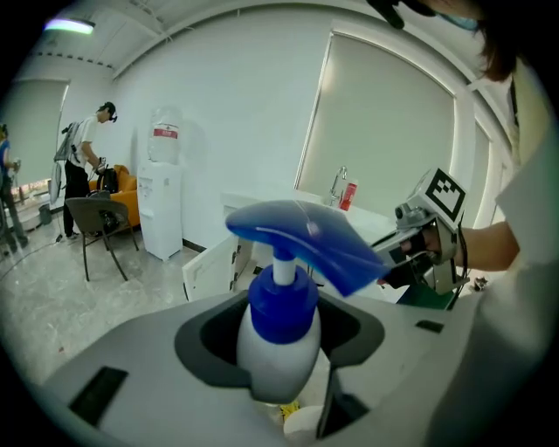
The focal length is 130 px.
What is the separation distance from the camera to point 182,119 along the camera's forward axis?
2.691ft

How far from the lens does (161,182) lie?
81.6 cm

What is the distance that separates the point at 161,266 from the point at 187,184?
2.601 feet

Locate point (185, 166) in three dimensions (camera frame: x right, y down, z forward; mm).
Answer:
(-859, -529, 996)

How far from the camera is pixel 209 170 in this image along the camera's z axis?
989 millimetres

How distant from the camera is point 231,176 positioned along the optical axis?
3.240 feet

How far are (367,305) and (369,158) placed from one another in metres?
1.23

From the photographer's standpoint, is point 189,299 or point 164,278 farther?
point 164,278

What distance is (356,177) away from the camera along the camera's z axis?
965 mm

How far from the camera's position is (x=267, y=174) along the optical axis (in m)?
0.96

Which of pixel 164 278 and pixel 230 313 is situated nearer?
pixel 230 313

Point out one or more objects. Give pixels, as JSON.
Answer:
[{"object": "water dispenser", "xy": [162, 197]}]

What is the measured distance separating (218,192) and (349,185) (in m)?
1.00

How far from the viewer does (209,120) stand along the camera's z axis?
0.86 m

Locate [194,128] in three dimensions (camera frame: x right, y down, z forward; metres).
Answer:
(-0.752, -0.841, 0.889)

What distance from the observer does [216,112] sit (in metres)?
0.84

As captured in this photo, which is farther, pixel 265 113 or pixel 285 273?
pixel 265 113

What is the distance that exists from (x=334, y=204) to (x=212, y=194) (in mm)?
982
